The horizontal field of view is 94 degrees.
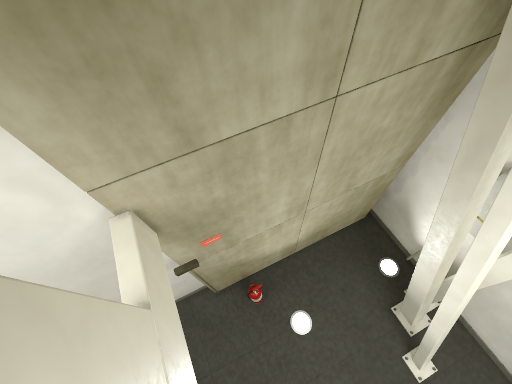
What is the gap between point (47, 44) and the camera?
534mm

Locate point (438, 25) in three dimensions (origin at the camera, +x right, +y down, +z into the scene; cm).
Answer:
(79.0, -72.1, 103.3)

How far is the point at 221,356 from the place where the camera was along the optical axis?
8.555ft

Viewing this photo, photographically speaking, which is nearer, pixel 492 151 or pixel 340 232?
pixel 492 151

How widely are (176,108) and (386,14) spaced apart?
832 mm

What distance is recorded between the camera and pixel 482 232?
125.9cm

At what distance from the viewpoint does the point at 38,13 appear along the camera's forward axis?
19.35 inches

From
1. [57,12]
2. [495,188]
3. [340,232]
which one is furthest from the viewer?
[340,232]

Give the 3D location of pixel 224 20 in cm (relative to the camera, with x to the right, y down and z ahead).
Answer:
(-8.6, -46.9, 65.3)

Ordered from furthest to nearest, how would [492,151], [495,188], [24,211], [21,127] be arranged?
[495,188] → [492,151] → [24,211] → [21,127]

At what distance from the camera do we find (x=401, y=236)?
9.847 feet

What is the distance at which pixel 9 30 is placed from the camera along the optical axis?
492 millimetres

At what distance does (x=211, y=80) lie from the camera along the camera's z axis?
771 millimetres

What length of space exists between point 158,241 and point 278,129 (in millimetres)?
859

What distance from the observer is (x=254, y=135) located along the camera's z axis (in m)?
1.060

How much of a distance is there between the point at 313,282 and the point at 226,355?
127.8cm

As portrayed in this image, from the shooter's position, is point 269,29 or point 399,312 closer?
point 269,29

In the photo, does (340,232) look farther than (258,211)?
Yes

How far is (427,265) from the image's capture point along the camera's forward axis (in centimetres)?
203.1

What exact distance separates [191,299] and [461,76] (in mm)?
3236

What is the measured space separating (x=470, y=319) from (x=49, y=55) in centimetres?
377.3

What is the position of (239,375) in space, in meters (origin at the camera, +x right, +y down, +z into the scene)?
(-0.174, 1.934, 2.512)

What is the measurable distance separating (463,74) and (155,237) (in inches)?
80.67
